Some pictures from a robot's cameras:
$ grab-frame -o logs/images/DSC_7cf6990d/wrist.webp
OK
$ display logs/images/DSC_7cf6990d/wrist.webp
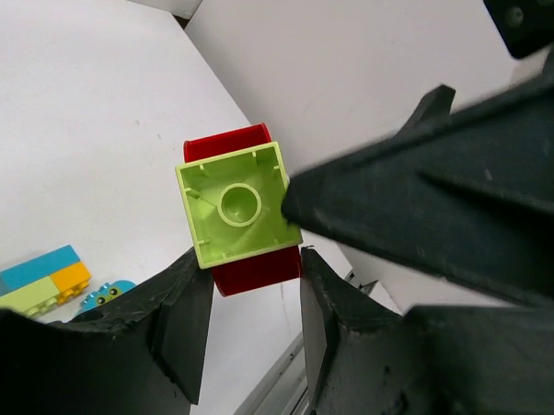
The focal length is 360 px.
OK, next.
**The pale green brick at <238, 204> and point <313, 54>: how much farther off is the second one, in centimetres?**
60.5 centimeters.

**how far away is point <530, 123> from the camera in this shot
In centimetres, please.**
8.3 centimeters.

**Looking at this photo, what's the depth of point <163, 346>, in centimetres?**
7.8 centimeters.

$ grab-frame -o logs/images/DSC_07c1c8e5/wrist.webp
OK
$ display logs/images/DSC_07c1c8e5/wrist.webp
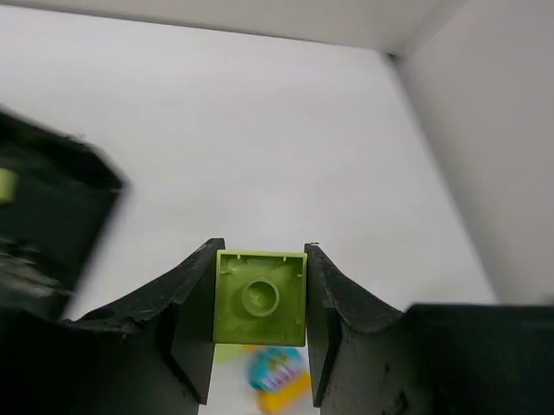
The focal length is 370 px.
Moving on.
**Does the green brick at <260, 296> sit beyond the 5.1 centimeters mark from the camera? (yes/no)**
Yes.

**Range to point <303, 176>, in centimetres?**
57.9 centimeters.

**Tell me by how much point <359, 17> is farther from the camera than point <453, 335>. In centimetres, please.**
65.2 centimeters.

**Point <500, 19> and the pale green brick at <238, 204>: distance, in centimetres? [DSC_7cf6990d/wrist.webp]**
16.3 centimeters.

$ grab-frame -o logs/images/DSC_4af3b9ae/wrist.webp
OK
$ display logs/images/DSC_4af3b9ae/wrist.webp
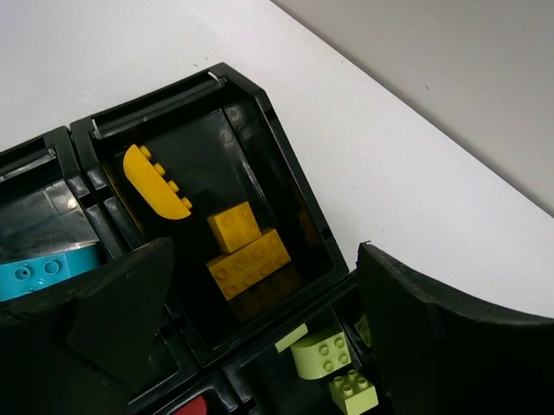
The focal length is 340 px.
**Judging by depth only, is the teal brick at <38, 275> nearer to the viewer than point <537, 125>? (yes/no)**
Yes.

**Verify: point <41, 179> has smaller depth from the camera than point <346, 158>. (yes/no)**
Yes.

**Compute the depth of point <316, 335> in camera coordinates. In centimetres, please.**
31.2 centimeters.

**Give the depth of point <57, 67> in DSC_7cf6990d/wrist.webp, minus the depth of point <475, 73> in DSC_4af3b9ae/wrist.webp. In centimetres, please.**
22.3 centimeters.

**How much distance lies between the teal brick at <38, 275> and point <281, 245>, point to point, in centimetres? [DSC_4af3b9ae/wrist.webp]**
17.1 centimeters.

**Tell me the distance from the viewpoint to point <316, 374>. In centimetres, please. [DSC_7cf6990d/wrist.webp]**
9.1 centimeters.

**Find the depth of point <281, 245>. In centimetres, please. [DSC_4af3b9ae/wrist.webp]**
28.6 centimeters.

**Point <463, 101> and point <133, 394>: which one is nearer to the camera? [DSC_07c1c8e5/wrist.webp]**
Point <133, 394>.

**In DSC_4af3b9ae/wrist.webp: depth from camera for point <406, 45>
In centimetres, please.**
27.9 centimeters.

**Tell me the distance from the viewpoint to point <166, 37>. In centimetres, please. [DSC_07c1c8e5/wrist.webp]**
55.8 centimeters.

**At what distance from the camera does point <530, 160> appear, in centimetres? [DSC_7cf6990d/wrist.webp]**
8.1 centimeters.

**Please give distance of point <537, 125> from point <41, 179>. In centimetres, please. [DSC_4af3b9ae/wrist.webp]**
39.8 centimeters.

